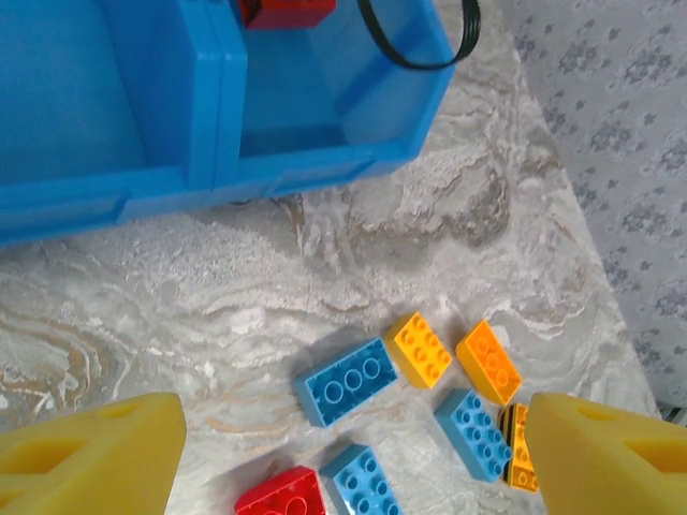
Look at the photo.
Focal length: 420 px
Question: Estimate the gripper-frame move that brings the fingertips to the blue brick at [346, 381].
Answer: 0.005 m to the left, then 0.113 m down, then 0.137 m forward

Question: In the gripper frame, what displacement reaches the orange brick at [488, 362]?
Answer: 0.109 m to the right, then 0.149 m down, then 0.200 m forward

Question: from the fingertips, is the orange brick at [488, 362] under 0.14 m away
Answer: no

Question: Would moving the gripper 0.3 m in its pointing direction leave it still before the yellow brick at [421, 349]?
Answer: no

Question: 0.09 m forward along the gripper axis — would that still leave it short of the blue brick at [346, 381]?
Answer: yes

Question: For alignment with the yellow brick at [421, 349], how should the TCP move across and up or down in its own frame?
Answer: 0.049 m to the right, then 0.118 m down

